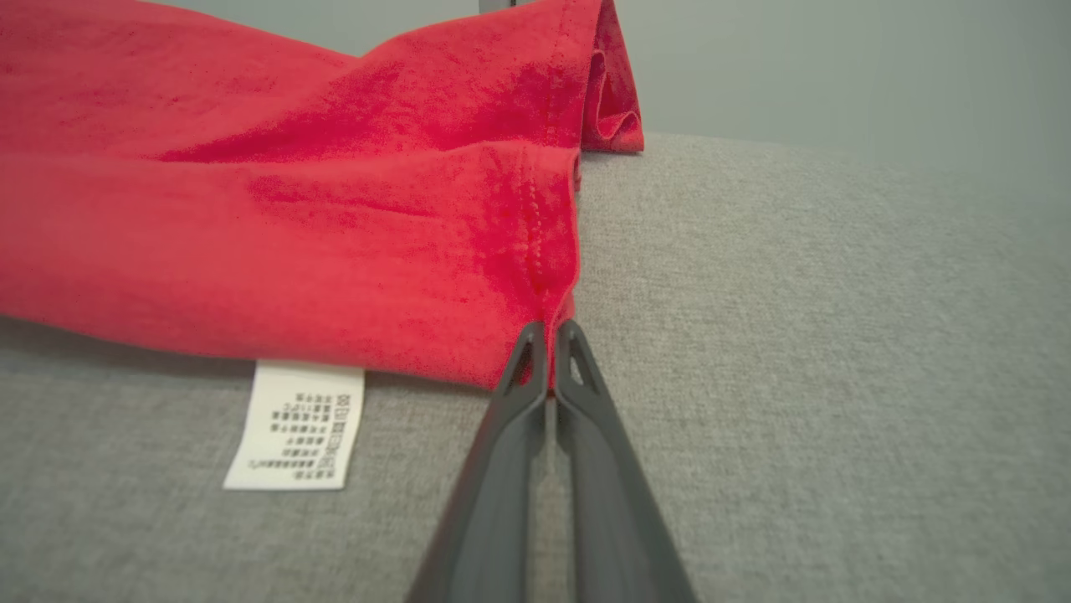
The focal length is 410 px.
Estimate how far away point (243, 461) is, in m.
0.092
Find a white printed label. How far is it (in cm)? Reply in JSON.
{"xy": [306, 403], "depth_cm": 10.3}
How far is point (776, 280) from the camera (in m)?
0.148
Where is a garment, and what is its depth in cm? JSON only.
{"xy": [284, 199], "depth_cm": 12.8}
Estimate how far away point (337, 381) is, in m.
0.107
